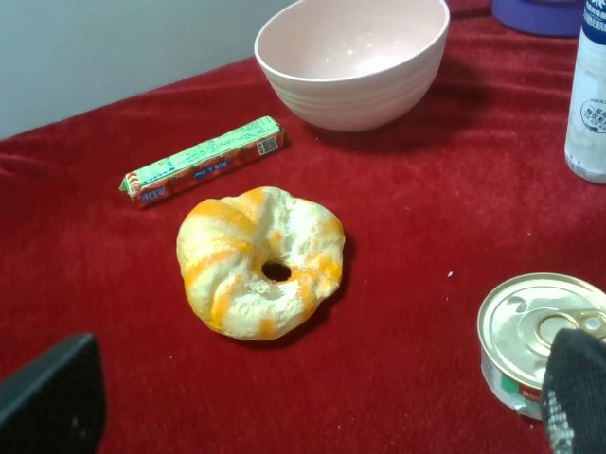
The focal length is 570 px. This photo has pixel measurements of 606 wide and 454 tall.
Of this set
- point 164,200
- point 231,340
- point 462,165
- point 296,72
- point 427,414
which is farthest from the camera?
point 296,72

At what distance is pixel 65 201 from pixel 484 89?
1.161ft

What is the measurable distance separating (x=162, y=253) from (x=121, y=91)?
245mm

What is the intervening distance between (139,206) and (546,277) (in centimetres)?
29.8

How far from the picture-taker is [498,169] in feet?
1.31

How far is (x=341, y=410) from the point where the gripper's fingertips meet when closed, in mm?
189

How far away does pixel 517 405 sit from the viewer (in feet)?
0.35

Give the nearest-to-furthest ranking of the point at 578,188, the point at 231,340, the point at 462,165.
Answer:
the point at 231,340
the point at 578,188
the point at 462,165

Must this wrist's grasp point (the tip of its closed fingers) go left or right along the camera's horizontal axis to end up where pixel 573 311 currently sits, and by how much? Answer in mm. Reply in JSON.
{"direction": "right", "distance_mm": 122}

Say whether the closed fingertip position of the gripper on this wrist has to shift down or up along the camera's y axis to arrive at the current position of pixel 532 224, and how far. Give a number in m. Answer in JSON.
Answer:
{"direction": "up", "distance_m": 0.034}

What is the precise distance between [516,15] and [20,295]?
0.47m

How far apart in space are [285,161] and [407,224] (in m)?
0.12

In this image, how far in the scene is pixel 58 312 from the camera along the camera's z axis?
39.0 cm

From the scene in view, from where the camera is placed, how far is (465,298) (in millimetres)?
333

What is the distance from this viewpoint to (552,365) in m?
0.10

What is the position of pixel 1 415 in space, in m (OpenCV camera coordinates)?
(-0.041, 0.025, 0.078)

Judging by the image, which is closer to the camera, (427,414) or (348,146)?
(427,414)

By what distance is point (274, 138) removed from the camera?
459 millimetres

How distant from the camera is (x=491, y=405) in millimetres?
120

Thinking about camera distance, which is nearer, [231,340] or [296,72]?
[231,340]

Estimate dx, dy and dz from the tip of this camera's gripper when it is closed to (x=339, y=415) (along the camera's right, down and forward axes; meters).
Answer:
(0.013, 0.066, 0.175)

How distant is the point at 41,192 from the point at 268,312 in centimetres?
27.5

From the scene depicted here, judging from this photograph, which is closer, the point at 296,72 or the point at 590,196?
the point at 590,196

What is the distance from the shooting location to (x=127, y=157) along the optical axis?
503 millimetres

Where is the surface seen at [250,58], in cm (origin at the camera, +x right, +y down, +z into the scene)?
(-5.9, -17.7, 59.1)

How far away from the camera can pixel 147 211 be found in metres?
0.45

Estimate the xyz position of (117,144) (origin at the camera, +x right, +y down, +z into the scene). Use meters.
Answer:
(-0.171, -0.078, 0.521)
